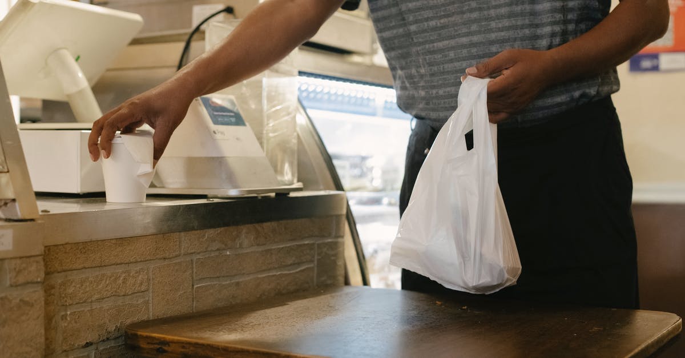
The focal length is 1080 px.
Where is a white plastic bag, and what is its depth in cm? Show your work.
Pixel: (459, 206)
Opposite edges: (455, 289), (466, 79)
Span in the image = √((466 - 455)² + (289 - 79)²) = 210 px
Actual span ≈ 34.4 cm
Distance = focal length · actual span / span in the image = 1080 · 34.4 / 210 = 176.9 cm
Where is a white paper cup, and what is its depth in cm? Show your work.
Pixel: (123, 174)
Opposite edges: (119, 135), (126, 201)
Span in the image = √((126 - 119)² + (201 - 135)²) = 66 px
Actual span ≈ 11.6 cm
Distance = focal length · actual span / span in the image = 1080 · 11.6 / 66 = 189.8 cm
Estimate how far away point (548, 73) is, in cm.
179.8
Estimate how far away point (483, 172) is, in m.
1.761
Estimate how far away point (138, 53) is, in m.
2.558
